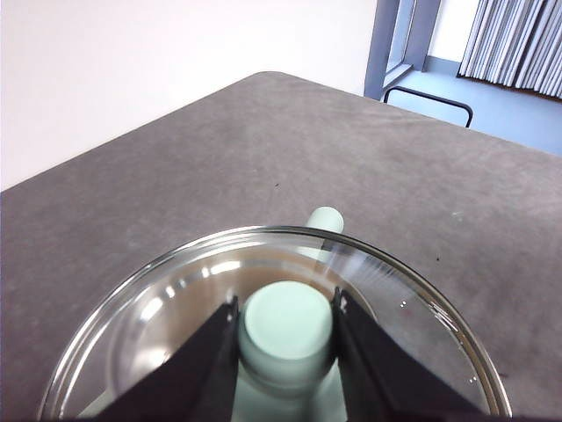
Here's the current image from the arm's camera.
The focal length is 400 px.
> What's the length of the vector from the spot at pixel (479, 178) to the spot at pixel (31, 368), in cm? Leave out the unit.
63.0
> The spot at pixel (19, 317): less than 100cm from camera?
Yes.
> Give me the depth of the spot at pixel (542, 295). I need it in cm. Leave out the unit.
45.2
> Which would the camera see as farther away: the spot at pixel (479, 178) or the spot at pixel (463, 338)?
spot at pixel (479, 178)
> How far does the spot at pixel (31, 368) lie from the point of view of this shot, in cm? Leave out the unit.
35.6
> Is the spot at pixel (77, 247) more than 100cm from where the picture was taken?
No.
> Judge whether the spot at pixel (291, 295) lies more than 28cm away from the camera.
No.
